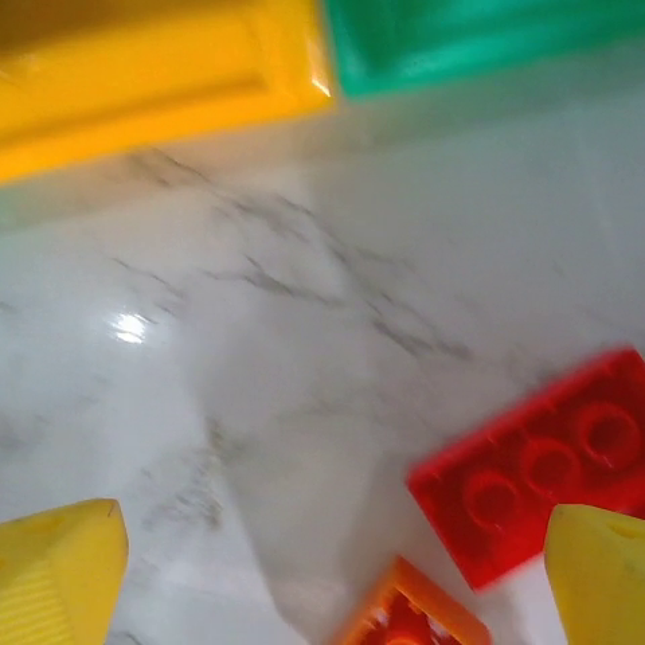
When the red brick @ (561, 464) is moved to the small orange brick @ (406, 620), is the motion up or down in the image?
(A) down
(B) up
A
From the camera's view, does the gripper sit left or right of the small orange brick @ (406, 620)?
(A) right
(B) left
B
Pretend the robot grabs the red brick @ (561, 464) and brings it to the small orange brick @ (406, 620). Does the gripper carry it left or right in the frame?
(A) right
(B) left
B
